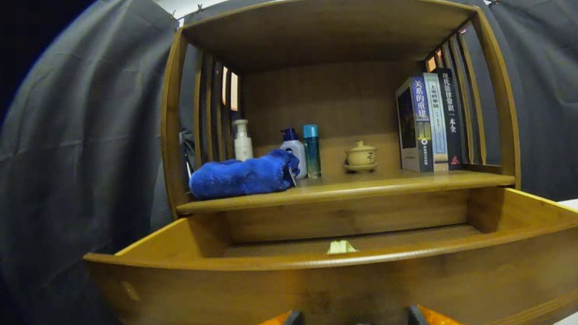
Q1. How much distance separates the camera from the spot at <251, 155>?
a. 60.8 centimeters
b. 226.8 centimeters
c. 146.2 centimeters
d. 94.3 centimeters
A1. a.

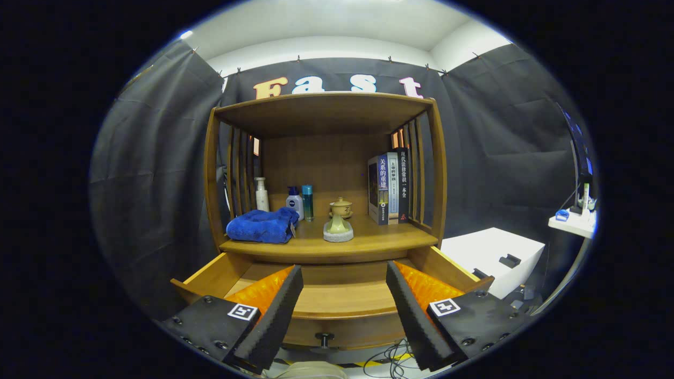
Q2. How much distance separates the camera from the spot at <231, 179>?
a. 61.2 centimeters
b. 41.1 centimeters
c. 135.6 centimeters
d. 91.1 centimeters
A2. b.

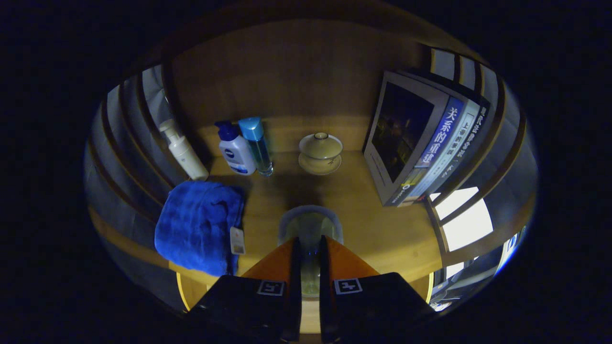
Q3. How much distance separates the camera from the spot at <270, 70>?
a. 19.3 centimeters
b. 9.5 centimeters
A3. a.

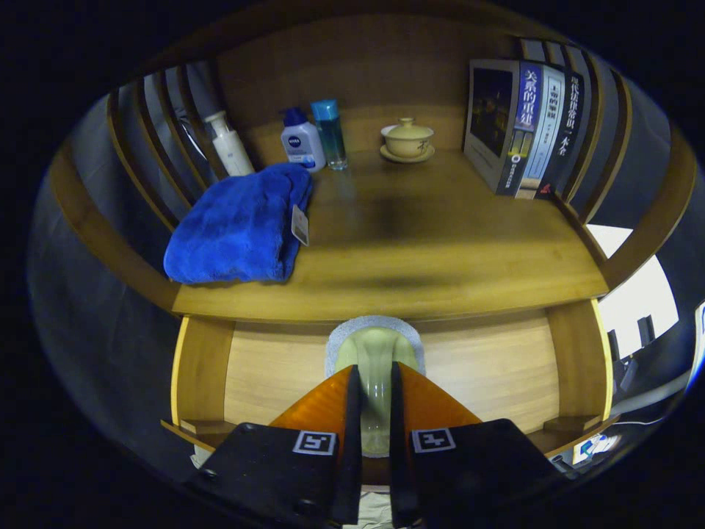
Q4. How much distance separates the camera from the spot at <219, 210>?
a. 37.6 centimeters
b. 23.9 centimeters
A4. b.

